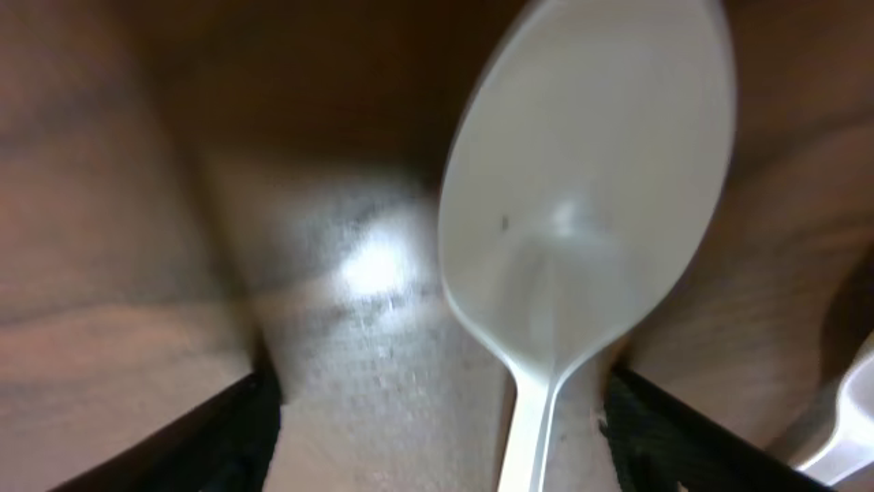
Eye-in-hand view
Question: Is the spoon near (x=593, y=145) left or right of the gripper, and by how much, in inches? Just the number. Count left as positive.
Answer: -0.9

